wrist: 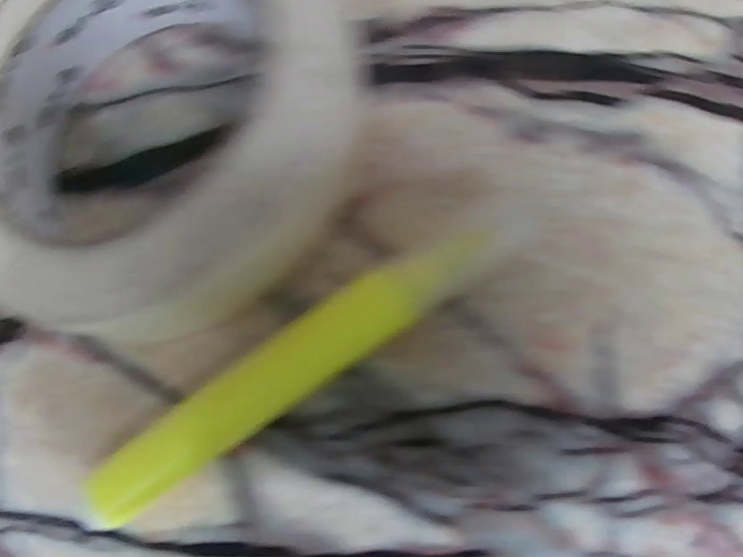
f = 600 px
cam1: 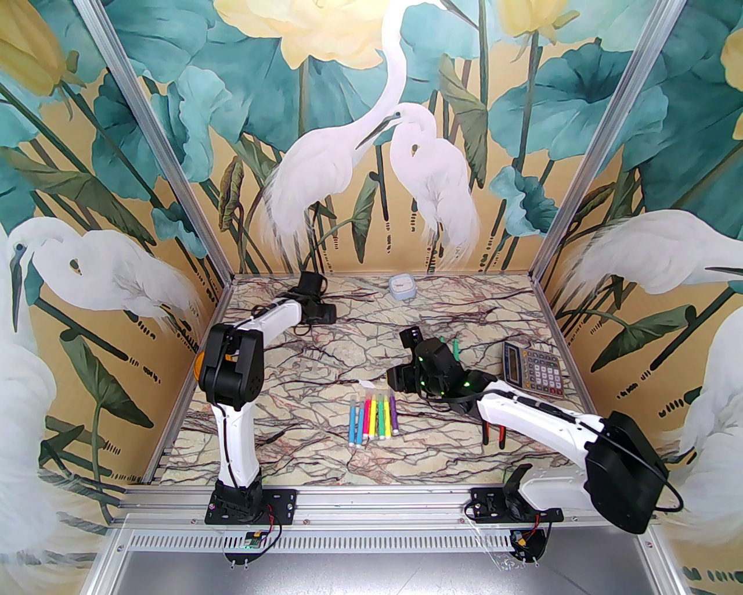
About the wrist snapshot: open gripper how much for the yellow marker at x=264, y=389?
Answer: 1.6 centimeters
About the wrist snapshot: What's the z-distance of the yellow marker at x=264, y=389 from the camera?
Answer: 13.1 centimeters
